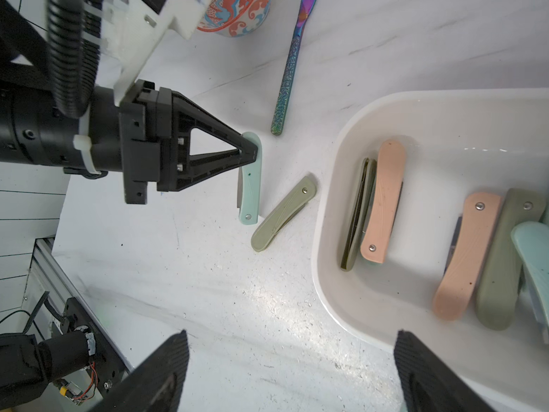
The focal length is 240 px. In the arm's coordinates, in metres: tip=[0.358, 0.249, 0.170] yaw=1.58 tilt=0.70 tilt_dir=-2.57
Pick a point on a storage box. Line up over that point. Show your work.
Storage box: at (321, 238)
Where the gripper would land: (353, 287)
Offset right in the image ≈ -0.016 m
Offset up in the image ≈ 0.041 m
Image right, in the arm's axes = (cos(yaw), sin(yaw)) = (cos(1.58), sin(1.58)) = (-0.009, 1.000)
Image up, in the arm's axes = (-sin(yaw), cos(yaw)) = (-1.000, -0.009)
Move = offset right · image right + offset up · image up = -0.016 · (-0.009, 1.000) + 0.041 · (-1.000, -0.009) = (-0.041, -0.016) m
Target = tip + move = (0.358, 0.249) + (-0.041, -0.016) = (0.317, 0.233) m
Length of the move = √((-0.041)² + (-0.016)²) = 0.044 m
Lined up already (within 0.02 m)? 0.044 ≥ 0.02, so no
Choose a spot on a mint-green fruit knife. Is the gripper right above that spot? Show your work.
Mint-green fruit knife: at (250, 183)
Where the gripper would land: (353, 287)
Offset right in the image ≈ -0.101 m
Offset up in the image ≈ 0.095 m
Image right, in the arm's axes = (cos(yaw), sin(yaw)) = (cos(1.58), sin(1.58)) = (-0.009, 1.000)
Image up, in the arm's axes = (-sin(yaw), cos(yaw)) = (-1.000, -0.009)
Move = offset right · image right + offset up · image up = -0.101 · (-0.009, 1.000) + 0.095 · (-1.000, -0.009) = (-0.094, -0.102) m
Target = tip + move = (0.358, 0.249) + (-0.094, -0.102) = (0.264, 0.147) m
Length of the move = √((-0.094)² + (-0.102)²) = 0.139 m
Lined up (within 0.02 m)? 0.139 ≥ 0.02, so no
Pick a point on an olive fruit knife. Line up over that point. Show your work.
Olive fruit knife: at (285, 215)
Where the gripper would land: (353, 287)
Offset right in the image ≈ -0.072 m
Offset up in the image ≈ 0.066 m
Image right, in the arm's axes = (cos(yaw), sin(yaw)) = (cos(1.58), sin(1.58)) = (-0.009, 1.000)
Image up, in the arm's axes = (-sin(yaw), cos(yaw)) = (-1.000, -0.009)
Move = offset right · image right + offset up · image up = -0.072 · (-0.009, 1.000) + 0.066 · (-1.000, -0.009) = (-0.065, -0.073) m
Target = tip + move = (0.358, 0.249) + (-0.065, -0.073) = (0.293, 0.176) m
Length of the move = √((-0.065)² + (-0.073)²) = 0.098 m
Lined up already (within 0.02 m)? 0.098 ≥ 0.02, so no
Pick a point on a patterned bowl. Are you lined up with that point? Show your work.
Patterned bowl: at (231, 18)
Where the gripper would land: (353, 287)
Offset right in the image ≈ -0.114 m
Offset up in the image ≈ 0.260 m
Image right, in the arm's axes = (cos(yaw), sin(yaw)) = (cos(1.58), sin(1.58)) = (-0.009, 1.000)
Image up, in the arm's axes = (-sin(yaw), cos(yaw)) = (-1.000, -0.009)
Move = offset right · image right + offset up · image up = -0.114 · (-0.009, 1.000) + 0.260 · (-1.000, -0.009) = (-0.259, -0.116) m
Target = tip + move = (0.358, 0.249) + (-0.259, -0.116) = (0.099, 0.133) m
Length of the move = √((-0.259)² + (-0.116)²) = 0.284 m
Lined up (within 0.02 m)? 0.284 ≥ 0.02, so no
